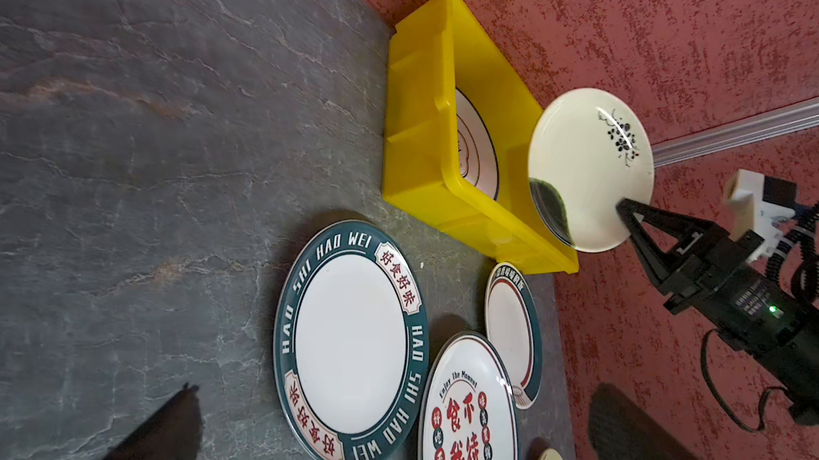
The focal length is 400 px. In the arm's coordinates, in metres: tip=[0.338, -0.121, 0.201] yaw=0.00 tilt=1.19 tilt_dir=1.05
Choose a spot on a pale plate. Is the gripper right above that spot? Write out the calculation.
Pale plate: at (589, 146)
Spot straight below the gripper: (100, 400)
Offset right in the image ≈ 0.318 m
Offset up in the image ≈ 0.217 m
Image right, in the arm's axes = (cos(yaw), sin(yaw)) = (cos(0.00), sin(0.00)) = (1.000, 0.000)
Image up, in the arm's axes = (-sin(yaw), cos(yaw)) = (0.000, 1.000)
Move = offset right · image right + offset up · image up = 0.318 · (1.000, 0.000) + 0.217 · (0.000, 1.000) = (0.318, 0.217) m
Target = tip + move = (0.338, -0.121) + (0.318, 0.217) = (0.656, 0.096) m
Length of the move = √(0.318² + 0.217²) = 0.385 m
Lined up (within 0.02 m)? 0.385 ≥ 0.02, so no
